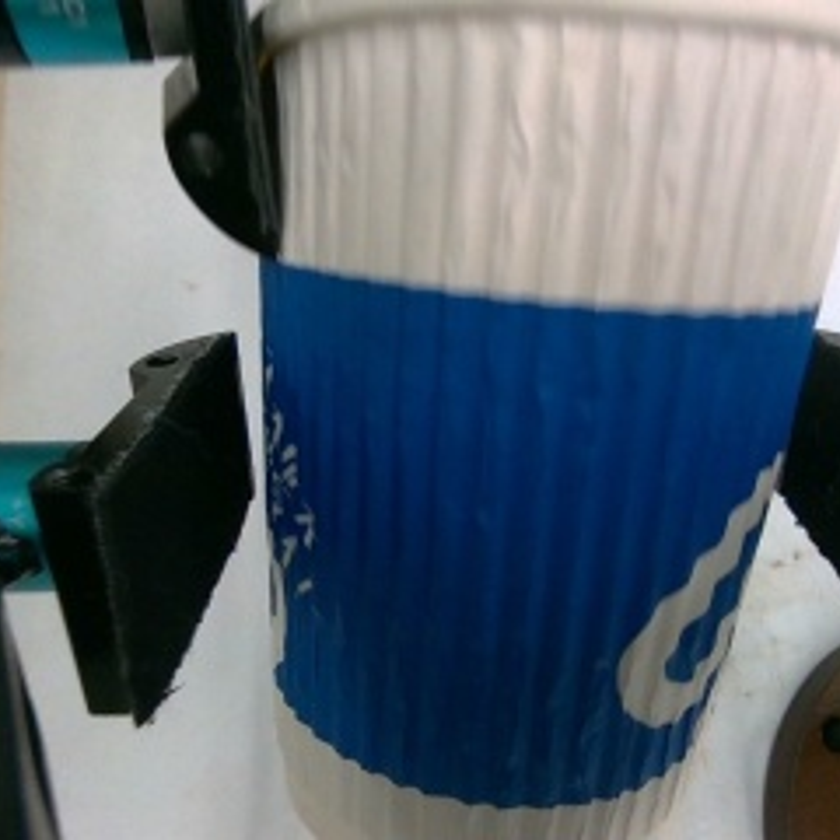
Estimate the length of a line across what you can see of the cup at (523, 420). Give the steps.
True size ≈ 4.9 cm
Opposite edges: (267, 420), (789, 420)
Size in the image = 789 - 267 = 522 px
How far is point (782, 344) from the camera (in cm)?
6.4
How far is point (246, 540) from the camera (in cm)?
18.2
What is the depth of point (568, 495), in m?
0.063
